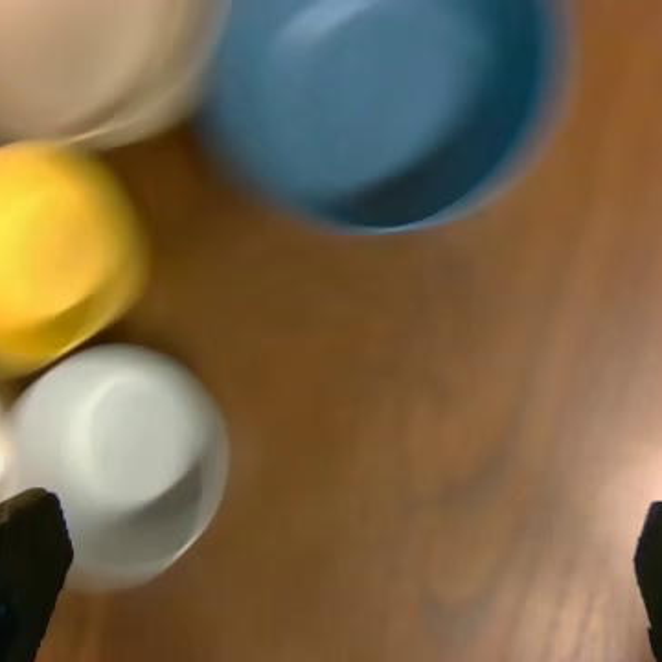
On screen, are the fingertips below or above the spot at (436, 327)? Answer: below
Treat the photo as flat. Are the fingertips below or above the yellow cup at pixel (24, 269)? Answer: below
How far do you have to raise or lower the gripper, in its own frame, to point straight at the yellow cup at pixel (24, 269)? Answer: down by 48mm
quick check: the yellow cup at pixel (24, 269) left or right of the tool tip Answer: left
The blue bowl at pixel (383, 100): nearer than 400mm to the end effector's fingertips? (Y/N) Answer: Y
